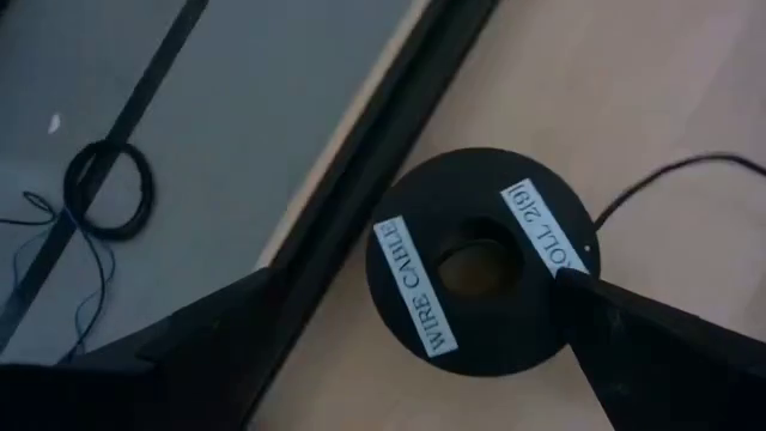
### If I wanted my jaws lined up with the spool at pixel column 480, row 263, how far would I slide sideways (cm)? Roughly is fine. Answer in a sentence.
My estimate is 2 centimetres to the right.

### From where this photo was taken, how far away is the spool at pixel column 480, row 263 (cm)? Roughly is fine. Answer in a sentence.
It's about 12 centimetres away.

